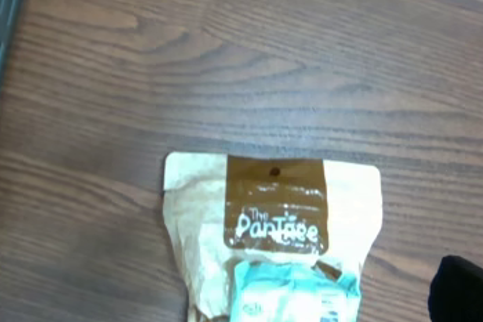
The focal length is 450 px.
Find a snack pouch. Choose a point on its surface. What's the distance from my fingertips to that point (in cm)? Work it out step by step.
Where the fingertips would meet: pixel (196, 279), depth ≈ 9.5 cm
Snack pouch: pixel (272, 221), depth ≈ 29.6 cm
Forward = object depth − fingertip depth = 29.6 − 9.5 = 20.1 cm
Right of the fingertips ≈ 4.8 cm
Down from the fingertips ≈ 3.3 cm
Distance = √(forward² + right² + down²) = √(20.1² + 4.8² + 3.3²) = 20.9 cm
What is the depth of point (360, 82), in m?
0.348
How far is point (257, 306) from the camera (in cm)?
27.3
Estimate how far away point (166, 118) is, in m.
0.336
